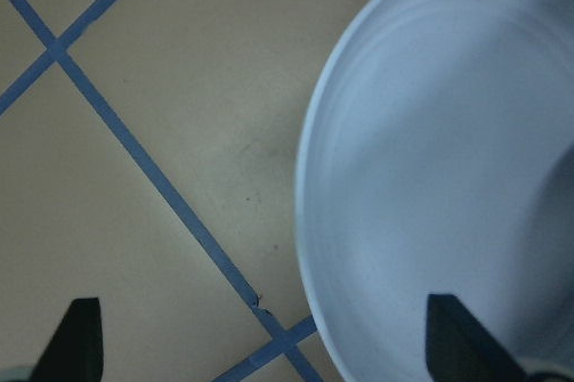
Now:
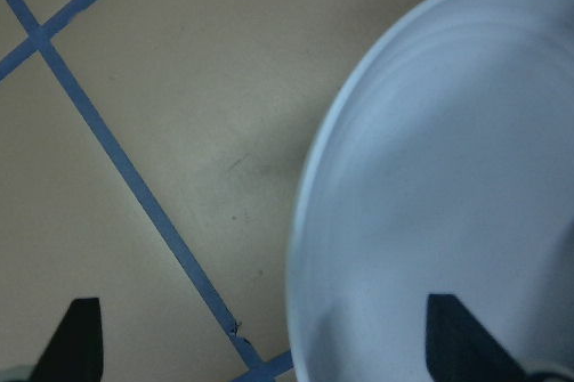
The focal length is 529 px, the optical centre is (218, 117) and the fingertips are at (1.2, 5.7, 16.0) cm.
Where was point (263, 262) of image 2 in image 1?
[277, 237]
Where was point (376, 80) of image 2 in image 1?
[358, 55]
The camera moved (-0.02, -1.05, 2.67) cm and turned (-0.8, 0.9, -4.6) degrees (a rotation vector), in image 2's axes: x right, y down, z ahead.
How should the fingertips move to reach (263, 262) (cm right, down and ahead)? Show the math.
In image 1: (277, 237)
Lens distortion: small
Corrected for the turn = (277, 237) rotated by (0.8, -0.9, 4.6) degrees = (259, 233)
Parallax in y = 233 - 262 = -29 px
Pixels from centre = 233 - 117 = 116 px
Depth = (focal length * move down - pixels from centre * move ahead) / parallax = (529 * (-1.05) - 116 * 2.67) / (-29) = (-555.45 - 309.72) / (-29) = -865.17 / (-29) = 29.8 cm
Right of the camera = (x - centre x) * depth / focal length = (263 - 218) * 29.8 / 529 = 2.5 cm
Down from the camera = (y - centre y) * depth / focal length = (262 - 117) * 29.8 / 529 = 8.2 cm
Offset = (right, down, depth) - fingertips = (2.5, 8.2, 29.8) - (1.2, 5.7, 16.0) = (1.3, 2.5, 13.8) cm
If I closed now, would that point be between the fingertips? no
